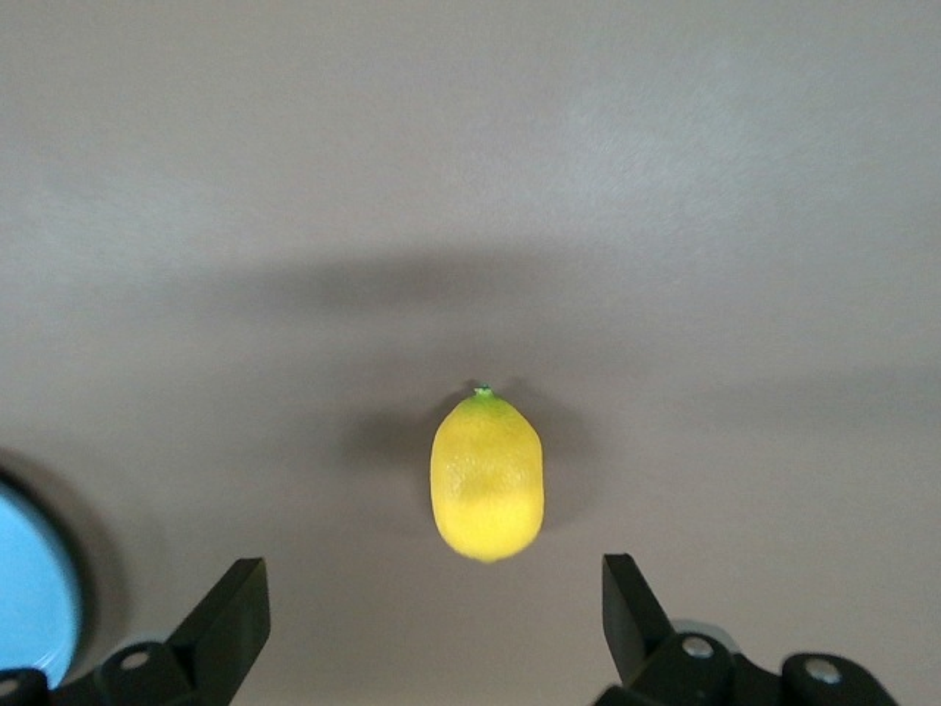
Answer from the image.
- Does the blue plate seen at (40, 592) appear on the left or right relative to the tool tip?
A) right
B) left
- B)
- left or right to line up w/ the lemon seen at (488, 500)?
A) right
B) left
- A)
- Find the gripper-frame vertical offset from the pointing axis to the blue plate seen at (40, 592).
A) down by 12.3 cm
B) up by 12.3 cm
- A)
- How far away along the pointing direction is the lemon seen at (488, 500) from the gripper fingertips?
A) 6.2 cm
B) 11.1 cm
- B)
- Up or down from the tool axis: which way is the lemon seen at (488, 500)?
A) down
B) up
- A)
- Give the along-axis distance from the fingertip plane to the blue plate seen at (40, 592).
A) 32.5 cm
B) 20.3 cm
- B)
